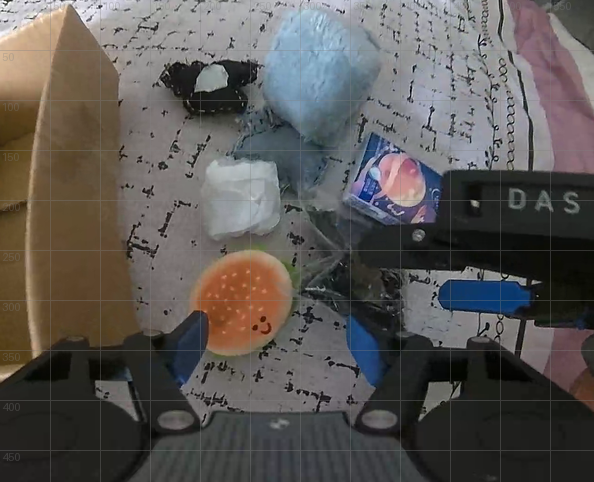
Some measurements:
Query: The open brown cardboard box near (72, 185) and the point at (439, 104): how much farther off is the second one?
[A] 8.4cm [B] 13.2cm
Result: [B] 13.2cm
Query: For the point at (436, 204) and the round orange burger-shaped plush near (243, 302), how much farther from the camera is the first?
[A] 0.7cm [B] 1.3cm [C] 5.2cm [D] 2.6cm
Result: [C] 5.2cm
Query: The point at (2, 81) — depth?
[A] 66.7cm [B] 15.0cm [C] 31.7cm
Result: [B] 15.0cm
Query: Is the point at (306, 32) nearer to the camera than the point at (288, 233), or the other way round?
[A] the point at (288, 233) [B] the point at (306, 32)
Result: [B] the point at (306, 32)
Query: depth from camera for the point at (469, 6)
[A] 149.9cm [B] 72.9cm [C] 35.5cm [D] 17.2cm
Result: [C] 35.5cm
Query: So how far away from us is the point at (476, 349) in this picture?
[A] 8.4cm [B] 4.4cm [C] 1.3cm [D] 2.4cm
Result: [A] 8.4cm
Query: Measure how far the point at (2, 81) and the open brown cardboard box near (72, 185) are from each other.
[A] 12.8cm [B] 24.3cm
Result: [A] 12.8cm
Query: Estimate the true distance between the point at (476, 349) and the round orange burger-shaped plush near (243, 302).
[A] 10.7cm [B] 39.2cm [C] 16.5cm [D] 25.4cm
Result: [A] 10.7cm
